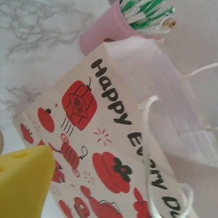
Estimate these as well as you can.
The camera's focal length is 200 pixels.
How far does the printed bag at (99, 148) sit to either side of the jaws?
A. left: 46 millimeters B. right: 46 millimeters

A.

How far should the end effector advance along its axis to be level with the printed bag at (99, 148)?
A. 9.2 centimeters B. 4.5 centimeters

A.

